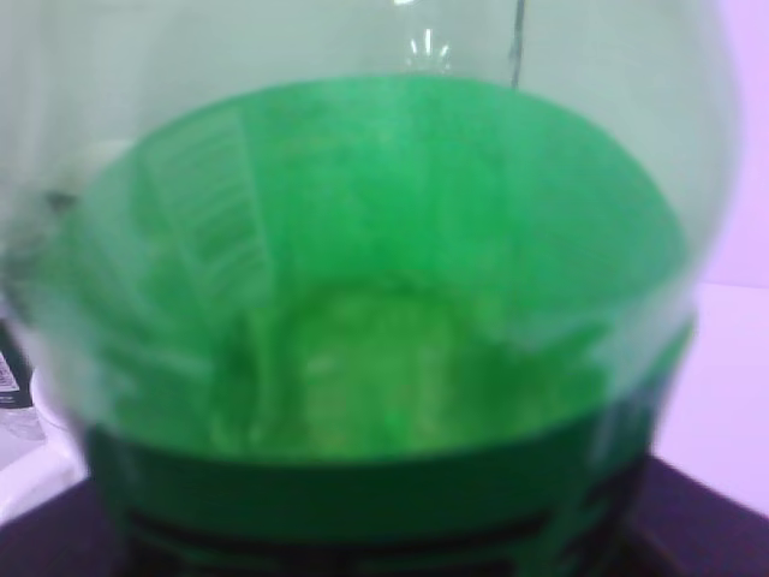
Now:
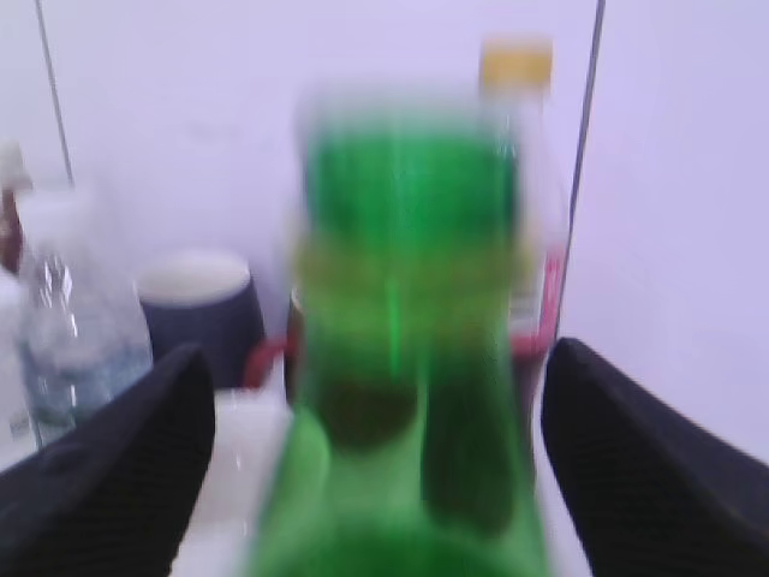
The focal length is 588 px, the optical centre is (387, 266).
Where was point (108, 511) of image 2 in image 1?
on the gripper
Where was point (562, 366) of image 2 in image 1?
on the gripper
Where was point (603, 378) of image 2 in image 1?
on the gripper
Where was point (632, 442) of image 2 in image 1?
on the gripper
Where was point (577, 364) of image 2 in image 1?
on the gripper
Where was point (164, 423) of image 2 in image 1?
on the gripper
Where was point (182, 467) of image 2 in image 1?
on the gripper
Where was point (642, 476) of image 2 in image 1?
on the gripper
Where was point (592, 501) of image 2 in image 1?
on the gripper
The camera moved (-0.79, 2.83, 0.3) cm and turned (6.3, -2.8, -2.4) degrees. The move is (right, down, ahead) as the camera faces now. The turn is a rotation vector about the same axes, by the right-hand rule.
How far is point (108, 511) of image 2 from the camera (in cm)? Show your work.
Match in image 1: it moves with the camera, so can't triangulate
Estimated depth ~ 8.0 cm
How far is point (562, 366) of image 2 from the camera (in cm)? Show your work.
Match in image 1: it moves with the camera, so can't triangulate
Estimated depth ~ 10.9 cm
